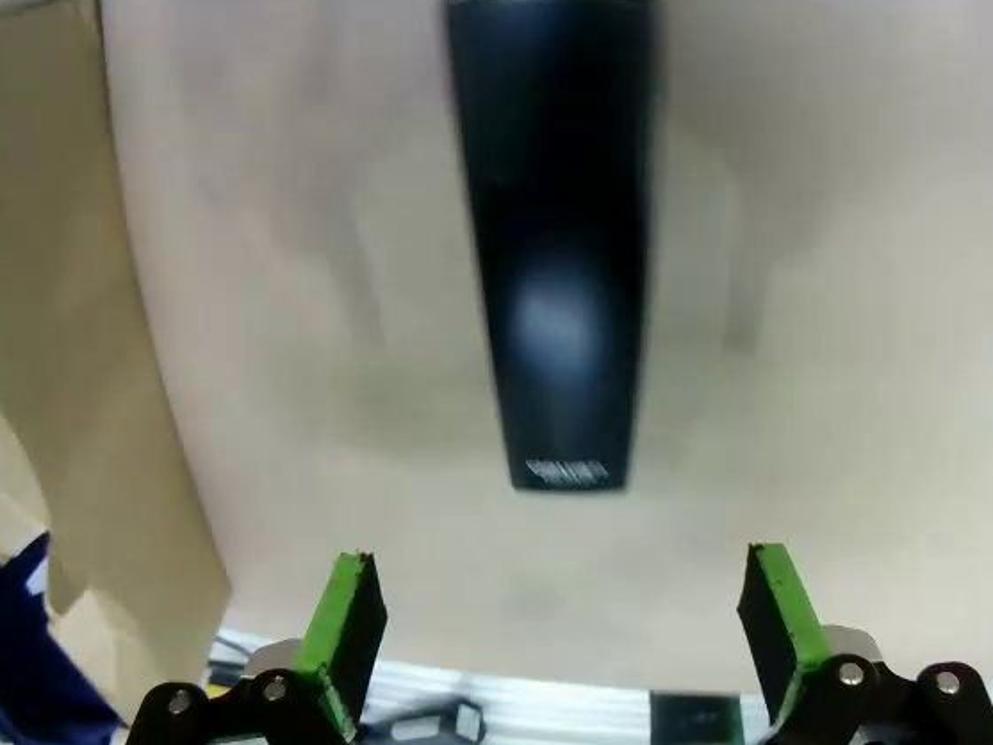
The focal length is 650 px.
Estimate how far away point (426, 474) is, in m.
0.193
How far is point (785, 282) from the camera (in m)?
0.144
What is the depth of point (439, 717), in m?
0.614
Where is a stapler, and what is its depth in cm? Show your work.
Pixel: (555, 286)
Endpoints: (471, 228), (648, 228)
Size in the image = 648 - 471 = 177 px
Real size ≈ 2.6 cm
Distance from the camera = focal length * real size / size in the image = 650 * 2.6 / 177 = 9.5 cm
